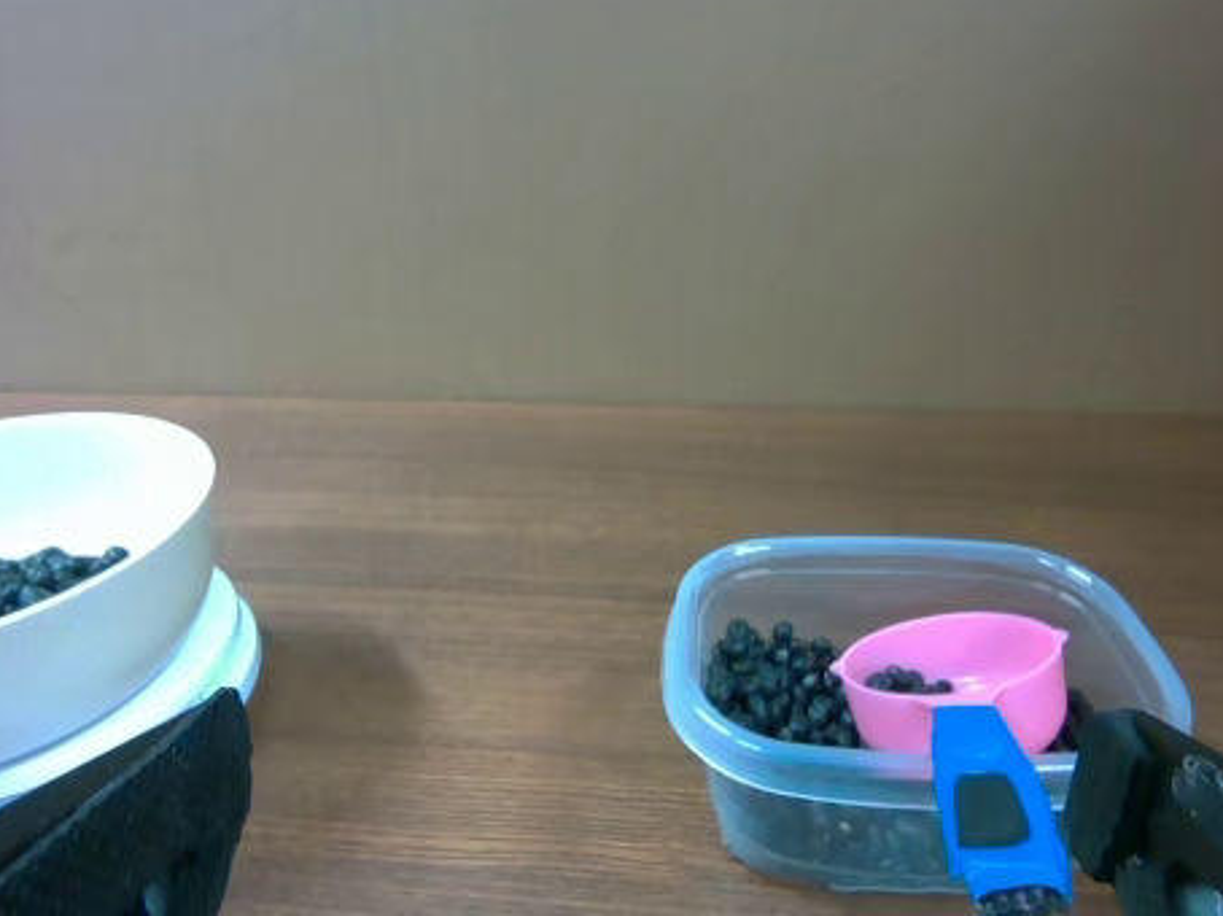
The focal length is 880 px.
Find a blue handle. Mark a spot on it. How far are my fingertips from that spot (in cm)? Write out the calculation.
Where the fingertips would meet: pixel (673, 750), depth ≈ 9.5 cm
Blue handle: pixel (992, 798), depth ≈ 20.5 cm
Forward = object depth − fingertip depth = 20.5 − 9.5 = 11.0 cm
Right of the fingertips ≈ 7.5 cm
Down from the fingertips ≈ 5.2 cm
Distance = √(forward² + right² + down²) = √(11.0² + 7.5² + 5.2²) = 14.3 cm
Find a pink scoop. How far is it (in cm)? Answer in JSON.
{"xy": [987, 650], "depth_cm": 32.1}
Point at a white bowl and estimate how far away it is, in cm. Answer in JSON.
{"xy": [82, 483], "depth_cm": 37.4}
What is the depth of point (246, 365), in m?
0.641
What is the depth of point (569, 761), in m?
0.333
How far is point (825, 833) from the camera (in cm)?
26.4
